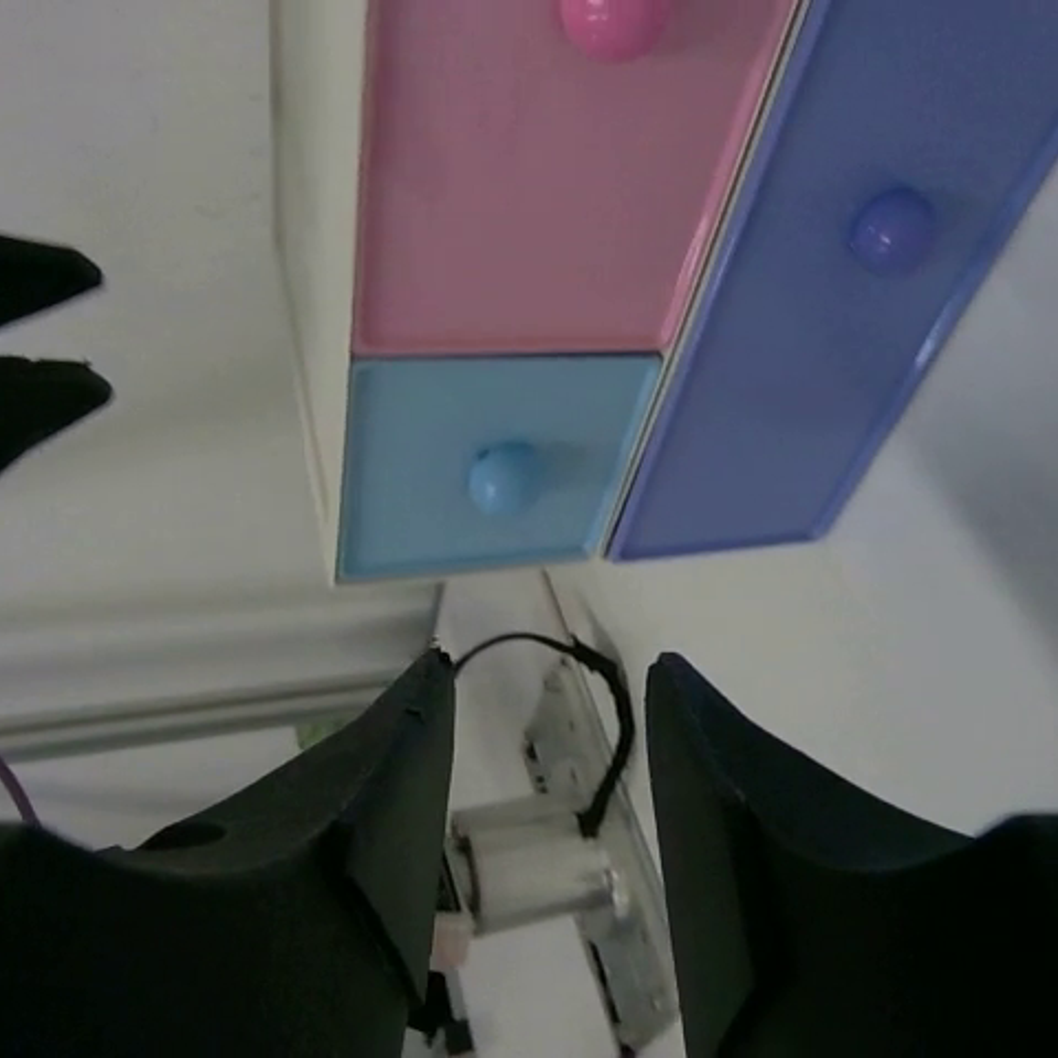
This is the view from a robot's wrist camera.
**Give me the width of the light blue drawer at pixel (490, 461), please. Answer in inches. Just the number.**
2.9

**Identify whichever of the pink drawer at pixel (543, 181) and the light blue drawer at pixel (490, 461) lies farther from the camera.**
light blue drawer

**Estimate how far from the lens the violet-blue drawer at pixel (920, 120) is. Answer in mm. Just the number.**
180

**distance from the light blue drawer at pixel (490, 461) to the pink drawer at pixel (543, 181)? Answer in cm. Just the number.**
7.1

